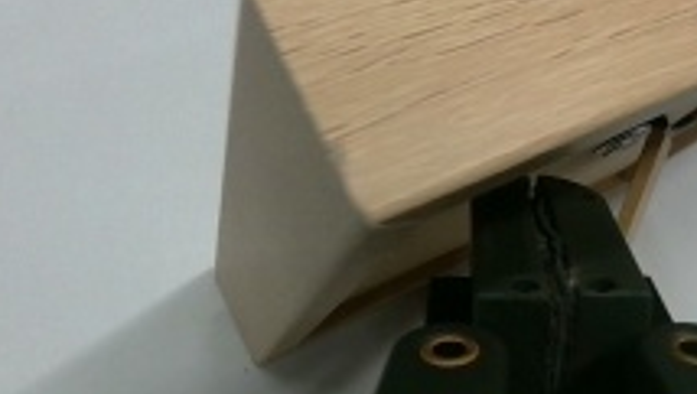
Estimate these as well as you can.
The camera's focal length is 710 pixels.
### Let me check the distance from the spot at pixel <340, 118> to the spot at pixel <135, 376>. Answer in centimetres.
11.5

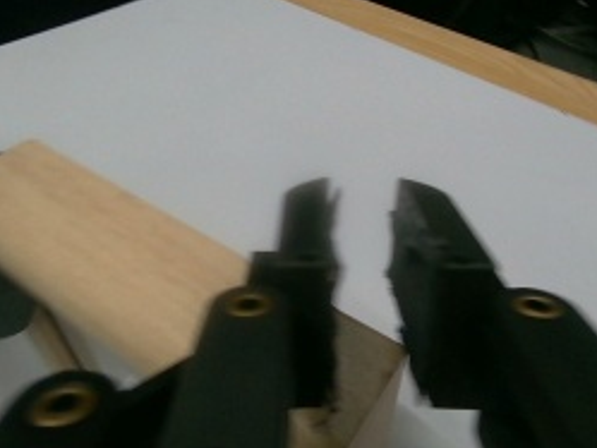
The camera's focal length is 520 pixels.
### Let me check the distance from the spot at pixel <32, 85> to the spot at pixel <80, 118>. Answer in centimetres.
7.1

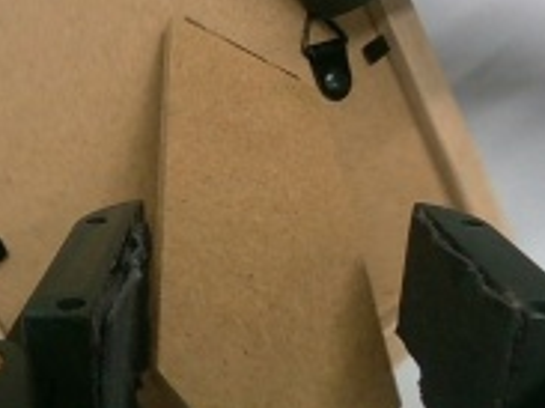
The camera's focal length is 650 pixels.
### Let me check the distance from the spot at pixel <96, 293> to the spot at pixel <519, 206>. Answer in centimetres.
16.6

